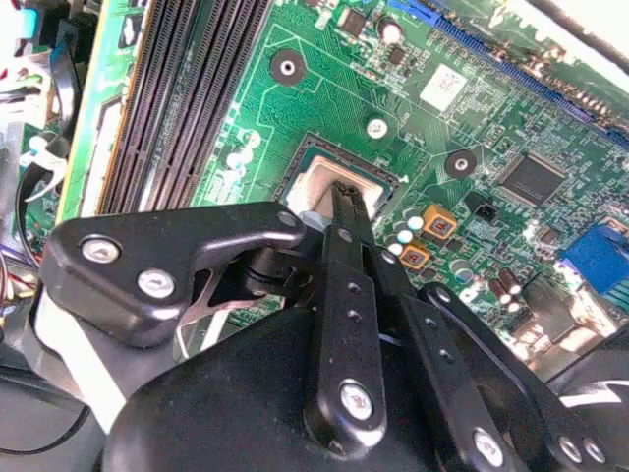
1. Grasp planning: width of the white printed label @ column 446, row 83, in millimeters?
around 11 mm
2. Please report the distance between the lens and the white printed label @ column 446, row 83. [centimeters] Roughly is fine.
around 13 cm
